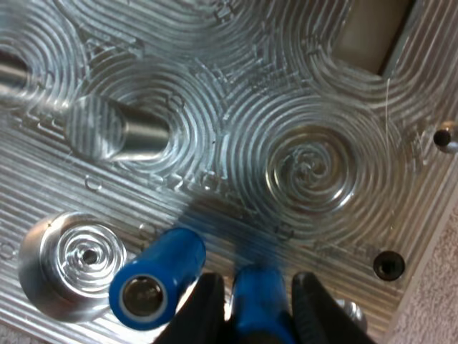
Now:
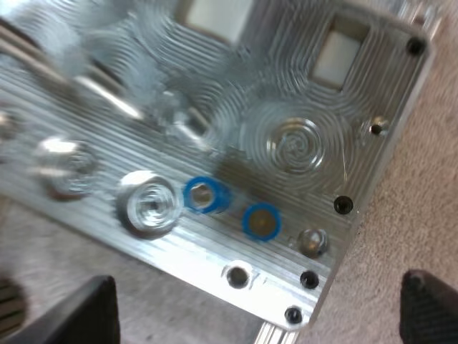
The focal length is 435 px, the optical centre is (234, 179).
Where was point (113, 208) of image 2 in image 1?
[18, 273]
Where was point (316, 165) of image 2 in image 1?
[345, 200]
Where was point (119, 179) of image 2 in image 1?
[25, 226]
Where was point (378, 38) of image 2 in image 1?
out of view
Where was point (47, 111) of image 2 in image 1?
out of view
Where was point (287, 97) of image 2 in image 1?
[297, 89]
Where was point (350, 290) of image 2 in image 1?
out of view
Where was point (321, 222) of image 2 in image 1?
[353, 291]
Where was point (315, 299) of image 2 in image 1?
out of view
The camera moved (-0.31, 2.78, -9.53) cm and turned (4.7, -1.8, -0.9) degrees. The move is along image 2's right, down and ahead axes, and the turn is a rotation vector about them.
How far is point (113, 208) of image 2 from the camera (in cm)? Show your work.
Match in image 1: (18, 273)
Lens distortion: small
Without the rotation = (18, 273) rotated by (-4.7, 1.8, 0.9) degrees = (29, 306)
Disparity in y = 306 - 208 = 98 px
Pixels from centre = 306 - 179 = 127 px
Depth = (focal length * move down - pixels from centre * move ahead) / disparity = (435 * 2.78 - 127 * (-9.53)) / 98 = (1209.3 - (-1210.31)) / 98 = 2419.61 / 98 = 24.7 cm
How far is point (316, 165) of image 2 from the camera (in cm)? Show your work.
Match in image 1: (345, 200)
Lens distortion: small
Without the rotation = (345, 200) rotated by (-4.7, 1.8, 0.9) degrees = (360, 238)
Disparity in y = 238 - 165 = 73 px
Pixels from centre = 238 - 179 = 59 px
Depth = (focal length * move down - pixels from centre * move ahead) / disparity = (435 * 2.78 - 59 * (-9.53)) / 73 = (1209.3 - (-562.27)) / 73 = 1771.57 / 73 = 24.3 cm
